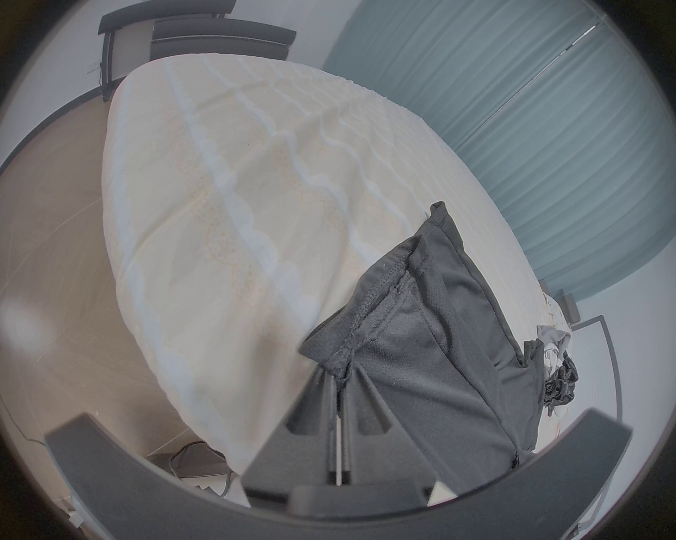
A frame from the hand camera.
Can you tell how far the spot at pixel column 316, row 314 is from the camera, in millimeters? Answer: Somewhere near 100 millimeters.
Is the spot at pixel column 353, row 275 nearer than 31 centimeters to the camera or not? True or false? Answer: true
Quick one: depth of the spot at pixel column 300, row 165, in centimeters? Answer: Around 15.4 centimeters.
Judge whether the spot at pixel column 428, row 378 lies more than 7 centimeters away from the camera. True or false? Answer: true
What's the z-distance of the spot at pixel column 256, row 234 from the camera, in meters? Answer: Close to 0.105 meters.
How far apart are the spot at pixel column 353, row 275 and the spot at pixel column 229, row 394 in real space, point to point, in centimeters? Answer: Roughly 10.2 centimeters in a straight line.
